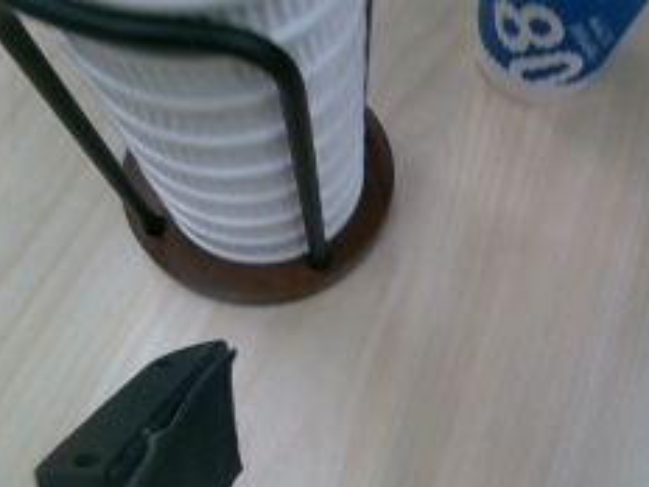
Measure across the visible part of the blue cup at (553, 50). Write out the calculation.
Physical size ≈ 5.5 cm
Edge pixels: (479, 50), (611, 50)
Size in pixels = 611 - 479 = 132 px
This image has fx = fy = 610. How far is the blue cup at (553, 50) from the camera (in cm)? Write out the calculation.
Depth = focal length × physical size / size in pixels = 610 × 5.5 / 132 = 25.4 cm
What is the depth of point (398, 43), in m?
0.281
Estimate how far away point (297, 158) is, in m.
0.161
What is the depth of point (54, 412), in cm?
21.7
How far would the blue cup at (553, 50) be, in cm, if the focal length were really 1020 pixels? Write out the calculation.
Depth = focal length × physical size / size in pixels = 1020 × 5.5 / 132 = 42.5 cm
